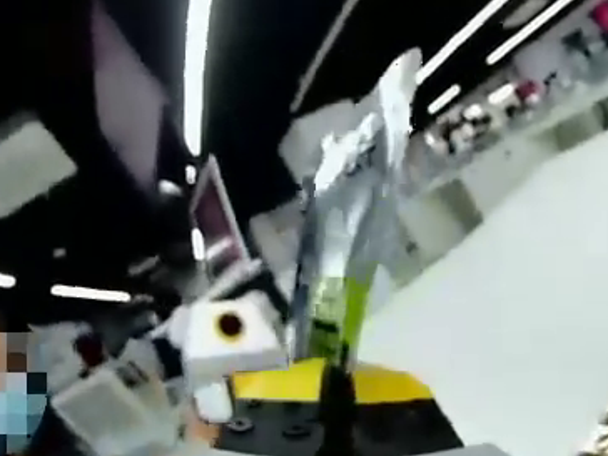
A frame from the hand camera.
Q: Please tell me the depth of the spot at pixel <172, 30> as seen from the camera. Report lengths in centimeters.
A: 232.6 cm
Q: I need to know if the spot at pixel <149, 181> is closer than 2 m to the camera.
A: yes
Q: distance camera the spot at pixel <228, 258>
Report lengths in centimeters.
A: 79.9 cm
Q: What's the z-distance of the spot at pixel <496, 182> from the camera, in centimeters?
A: 248.1 cm
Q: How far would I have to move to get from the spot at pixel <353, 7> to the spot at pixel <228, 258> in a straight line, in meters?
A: 3.094 m
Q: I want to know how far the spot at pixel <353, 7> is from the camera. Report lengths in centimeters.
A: 290.9 cm
